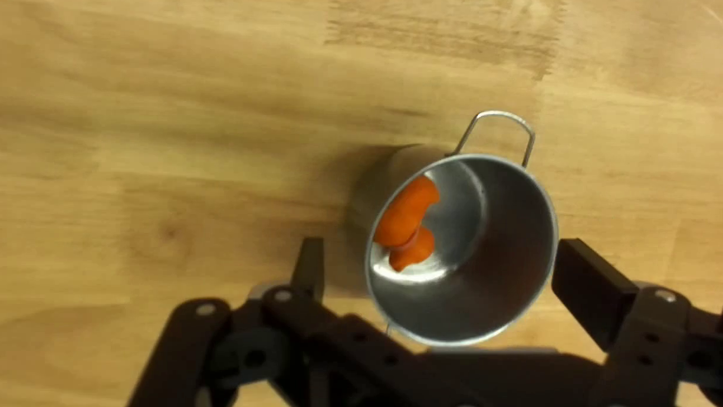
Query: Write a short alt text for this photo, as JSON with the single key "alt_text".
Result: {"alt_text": "A metal pot holding an orange object, on a wooden surface between the black jaws of a gripper"}
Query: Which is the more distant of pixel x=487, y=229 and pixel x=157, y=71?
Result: pixel x=487, y=229
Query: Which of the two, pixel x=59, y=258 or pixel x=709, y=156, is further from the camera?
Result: pixel x=709, y=156
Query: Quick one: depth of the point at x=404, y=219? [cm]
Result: around 23.3 cm
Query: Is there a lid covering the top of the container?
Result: No, its top is open.
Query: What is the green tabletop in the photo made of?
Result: The tabletop isn't green; it is light brown and looks like wood.
